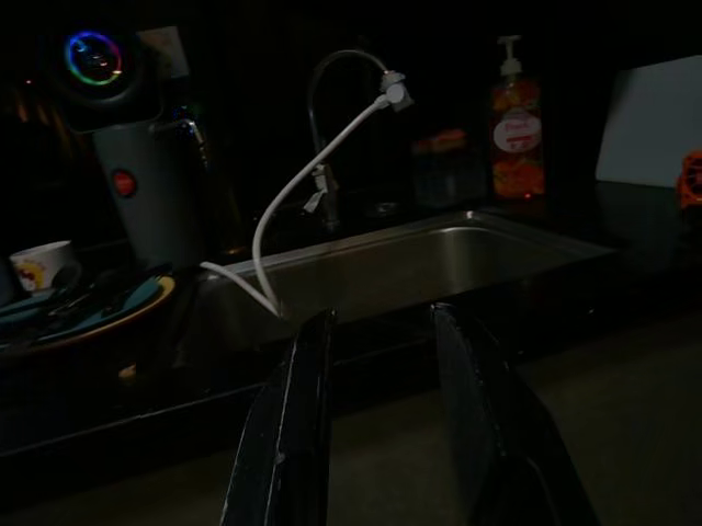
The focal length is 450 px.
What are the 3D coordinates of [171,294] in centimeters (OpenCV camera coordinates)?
(-22.0, 4.6, 54.5)

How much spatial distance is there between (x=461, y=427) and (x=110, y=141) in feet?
2.382

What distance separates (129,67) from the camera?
2.127 feet

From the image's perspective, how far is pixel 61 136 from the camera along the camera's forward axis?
78.3cm

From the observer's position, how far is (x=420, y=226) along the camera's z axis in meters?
0.828

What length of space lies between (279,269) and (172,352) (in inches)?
12.93

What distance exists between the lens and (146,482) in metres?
0.359

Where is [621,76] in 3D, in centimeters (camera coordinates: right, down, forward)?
(47.8, -31.9, 77.3)

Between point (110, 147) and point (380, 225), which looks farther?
point (380, 225)

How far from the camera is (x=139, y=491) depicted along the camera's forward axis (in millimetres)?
360

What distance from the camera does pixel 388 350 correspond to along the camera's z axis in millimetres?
357

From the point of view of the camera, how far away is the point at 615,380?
45.0 centimetres

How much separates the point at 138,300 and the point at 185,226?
217 mm

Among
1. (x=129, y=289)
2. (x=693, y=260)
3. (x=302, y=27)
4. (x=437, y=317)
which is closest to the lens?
(x=437, y=317)

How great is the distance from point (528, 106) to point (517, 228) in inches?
8.43

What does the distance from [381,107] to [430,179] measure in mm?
202

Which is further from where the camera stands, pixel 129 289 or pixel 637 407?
pixel 129 289

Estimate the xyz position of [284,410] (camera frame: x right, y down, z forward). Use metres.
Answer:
(-0.011, 0.025, 0.072)

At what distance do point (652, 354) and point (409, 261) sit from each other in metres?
0.432

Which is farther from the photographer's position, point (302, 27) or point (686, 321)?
point (302, 27)

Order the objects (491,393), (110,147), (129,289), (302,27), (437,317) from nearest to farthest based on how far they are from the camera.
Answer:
(491,393)
(437,317)
(129,289)
(110,147)
(302,27)

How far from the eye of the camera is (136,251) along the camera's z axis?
2.383 ft

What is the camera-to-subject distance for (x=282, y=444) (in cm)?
6.6
